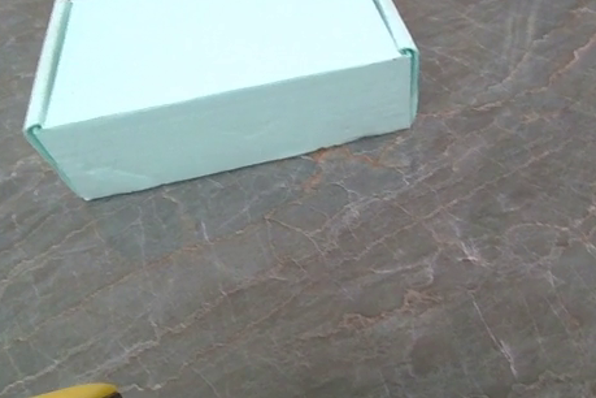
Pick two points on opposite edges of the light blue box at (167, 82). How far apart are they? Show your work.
Physical size ≈ 15.5 cm
Edge pixels: (28, 107), (410, 39)
Size in the image = sqrt((410 - 28)^2 + (107 - 39)^2) = 388 px
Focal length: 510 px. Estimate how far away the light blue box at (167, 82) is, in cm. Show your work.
Distance = focal length * physical size / size in the image = 510 * 15.5 / 388 = 20.4 cm
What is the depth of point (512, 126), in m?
0.23
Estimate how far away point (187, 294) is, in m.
0.19
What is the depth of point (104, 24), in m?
0.23
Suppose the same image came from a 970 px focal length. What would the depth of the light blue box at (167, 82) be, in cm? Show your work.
Distance = focal length * physical size / size in the image = 970 * 15.5 / 388 = 38.8 cm
